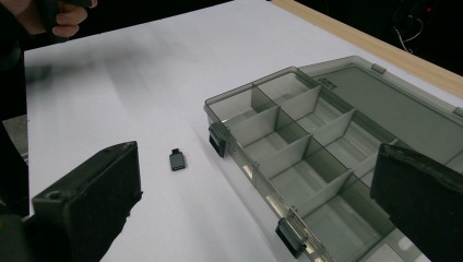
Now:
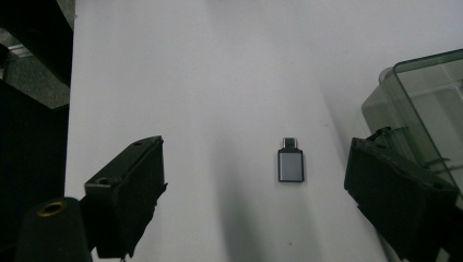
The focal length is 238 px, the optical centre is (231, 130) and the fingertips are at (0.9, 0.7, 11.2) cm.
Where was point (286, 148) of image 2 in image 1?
[173, 153]
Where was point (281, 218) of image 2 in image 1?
[176, 187]
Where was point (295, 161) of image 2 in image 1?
[178, 157]
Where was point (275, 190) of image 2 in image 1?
[171, 175]
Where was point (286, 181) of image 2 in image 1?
[176, 169]
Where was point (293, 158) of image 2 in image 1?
[177, 157]
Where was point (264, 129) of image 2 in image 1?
[161, 148]
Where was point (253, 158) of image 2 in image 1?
[157, 164]
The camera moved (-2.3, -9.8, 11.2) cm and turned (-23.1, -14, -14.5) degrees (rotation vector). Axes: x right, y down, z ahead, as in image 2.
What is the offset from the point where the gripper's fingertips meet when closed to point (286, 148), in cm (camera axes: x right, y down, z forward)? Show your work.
Same point in image 1: (173, 153)
Lens distortion: small
Without the rotation = (173, 153) rotated by (23.1, 14, 14.5) degrees = (240, 47)
Parallax in y = 47 − 148 = -101 px
Pixels from centre = 47 − 130 = -83 px
Depth = (focal length × move down − pixels from centre × move ahead) ÷ parallax = (238 × (-9.8) − (-83) × 11.2) ÷ (-101) = (-2332.4 − (-929.6)) ÷ (-101) = -1402.8 ÷ (-101) = 13.9 cm
Right of the camera = (x − centre x) × depth ÷ focal length = (286 − 231) × 13.9 ÷ 238 = 3.2 cm
Down from the camera = (y − centre y) × depth ÷ focal length = (148 − 130) × 13.9 ÷ 238 = 1.1 cm
Offset = (right, down, depth) − fingertips = (3.2, 1.1, 13.9) − (0.9, 0.7, 11.2) = (2.3, 0.4, 2.7) cm
Is that point where the fingertips would close? no
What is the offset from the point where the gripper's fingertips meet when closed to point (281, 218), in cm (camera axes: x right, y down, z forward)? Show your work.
Same point in image 1: (176, 187)
Lens distortion: small
Without the rotation = (176, 187) rotated by (23.1, 14, 14.5) degrees = (235, 82)
Parallax in y = 82 − 218 = -136 px
Pixels from centre = 82 − 130 = -48 px
Depth = (focal length × move down − pixels from centre × move ahead) ÷ parallax = (238 × (-9.8) − (-48) × 11.2) ÷ (-136) = (-2332.4 − (-537.6)) ÷ (-136) = -1794.8 ÷ (-136) = 13.2 cm
Right of the camera = (x − centre x) × depth ÷ focal length = (281 − 231) × 13.2 ÷ 238 = 2.8 cm
Down from the camera = (y − centre y) × depth ÷ focal length = (218 − 130) × 13.2 ÷ 238 = 4.9 cm
Offset = (right, down, depth) − fingertips = (2.8, 4.9, 13.2) − (0.9, 0.7, 11.2) = (1.9, 4.2, 2.0) cm
Is that point where the fingertips would close? no
